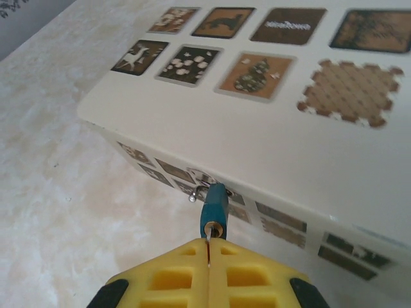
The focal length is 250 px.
Input: Is 0.1 m more than the distance from the fingertips to the white box at <257, 147>?
Output: Yes.
Input: Is 0.05 m more than the distance from the fingertips to the padlock at <214, 203>?
Output: Yes.
